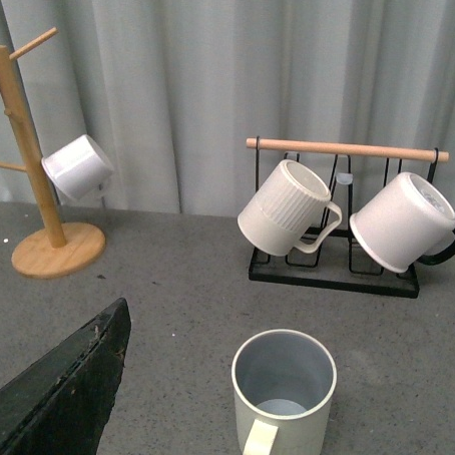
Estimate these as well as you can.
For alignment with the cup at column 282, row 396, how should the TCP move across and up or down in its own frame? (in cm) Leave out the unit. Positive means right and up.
(2.0, -27.5)

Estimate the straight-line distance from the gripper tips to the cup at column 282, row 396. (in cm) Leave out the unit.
32.6

